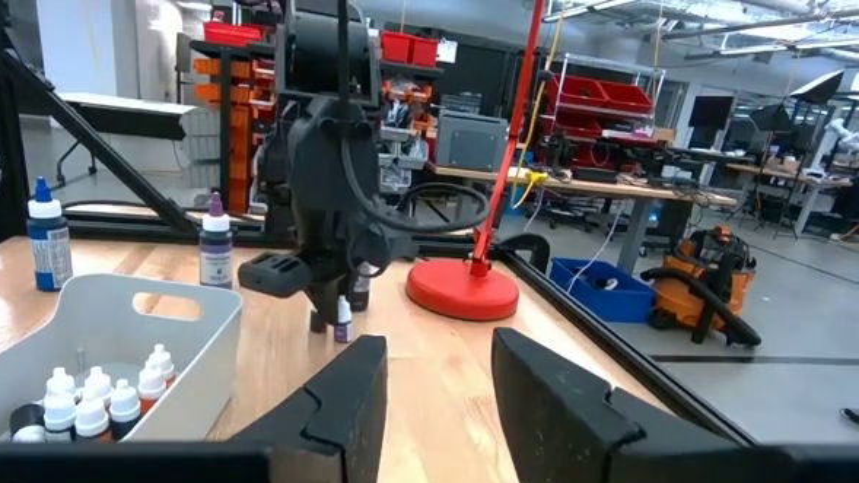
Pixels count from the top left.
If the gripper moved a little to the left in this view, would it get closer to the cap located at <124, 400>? Yes
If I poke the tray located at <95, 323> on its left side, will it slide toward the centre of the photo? Yes
